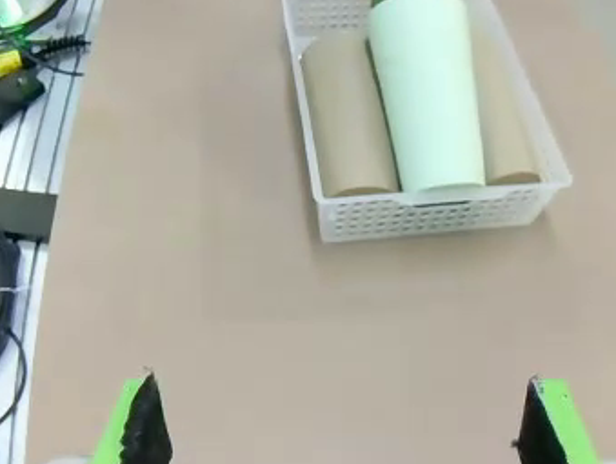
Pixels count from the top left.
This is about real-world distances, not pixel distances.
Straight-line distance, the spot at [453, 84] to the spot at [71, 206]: 340 millimetres.
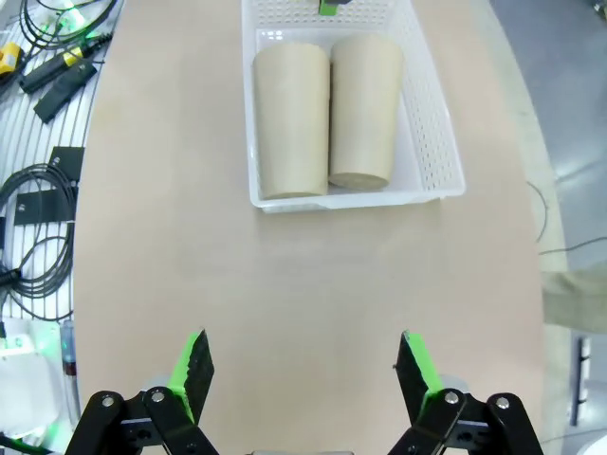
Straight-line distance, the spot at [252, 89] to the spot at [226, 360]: 285 millimetres.
